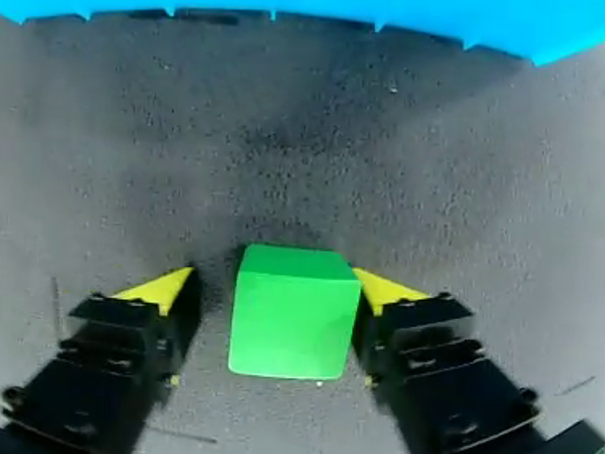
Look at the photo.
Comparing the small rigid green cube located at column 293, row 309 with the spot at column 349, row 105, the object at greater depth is the spot at column 349, row 105.
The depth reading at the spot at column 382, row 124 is 10 centimeters.
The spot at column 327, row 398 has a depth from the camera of 12 centimeters.
